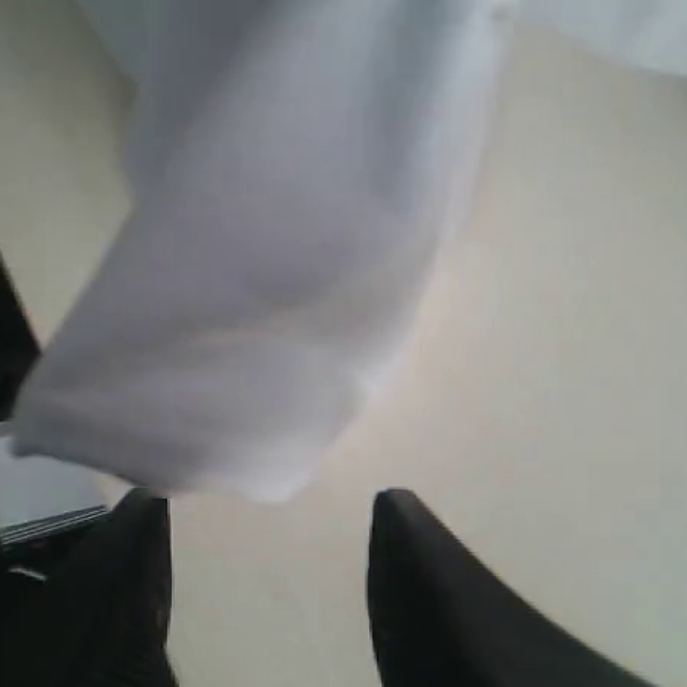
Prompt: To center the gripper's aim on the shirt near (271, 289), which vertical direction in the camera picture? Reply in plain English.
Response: In the gripper's camera frame, the direction toward the shirt near (271, 289) is up.

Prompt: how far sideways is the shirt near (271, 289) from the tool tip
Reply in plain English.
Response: The horizontal offset in the image from the tool tip to the shirt near (271, 289) is 2 millimetres to the right.

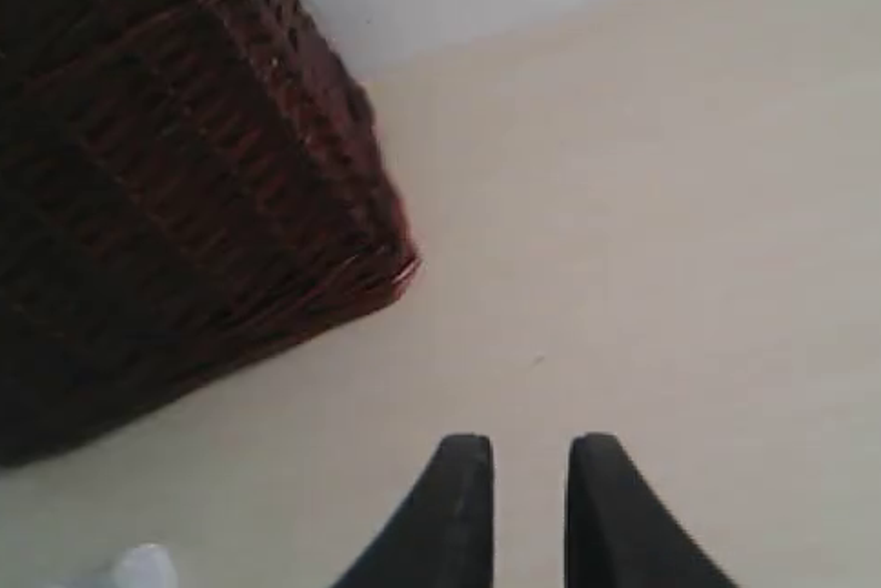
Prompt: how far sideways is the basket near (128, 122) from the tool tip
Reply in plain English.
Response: The horizontal offset in the image from the tool tip to the basket near (128, 122) is 168 millimetres to the left.

